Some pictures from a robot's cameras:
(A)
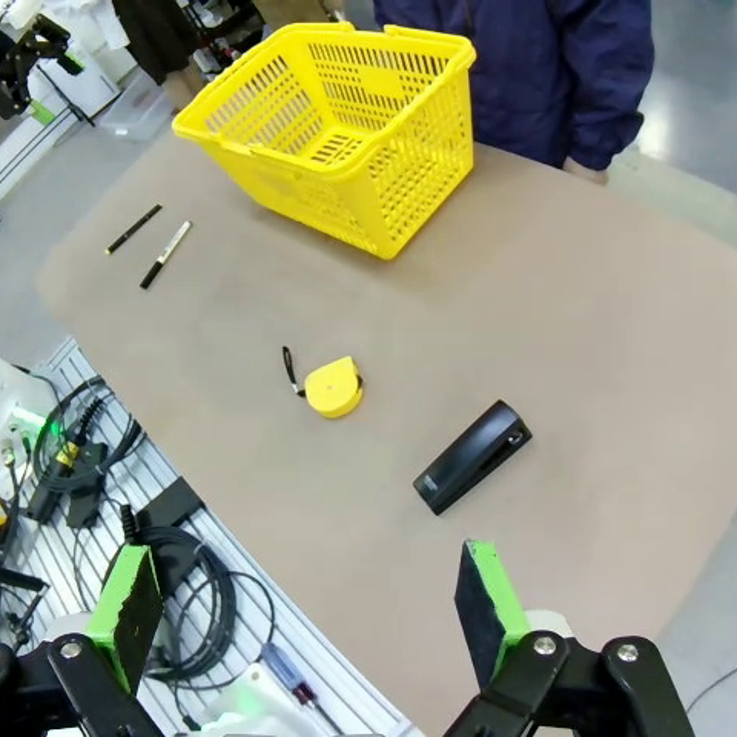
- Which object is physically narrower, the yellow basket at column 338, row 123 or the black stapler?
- the black stapler
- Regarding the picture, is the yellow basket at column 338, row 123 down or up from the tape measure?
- up
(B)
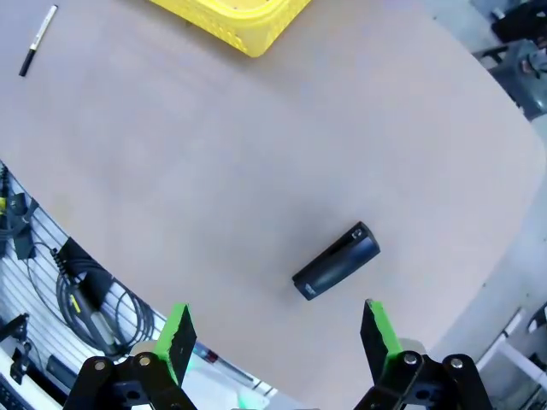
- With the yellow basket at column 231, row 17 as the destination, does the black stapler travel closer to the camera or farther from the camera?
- closer
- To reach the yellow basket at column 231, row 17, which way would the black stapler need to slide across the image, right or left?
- left
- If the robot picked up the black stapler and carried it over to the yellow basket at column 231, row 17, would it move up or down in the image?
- up
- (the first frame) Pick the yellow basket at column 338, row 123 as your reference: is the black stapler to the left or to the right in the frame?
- right
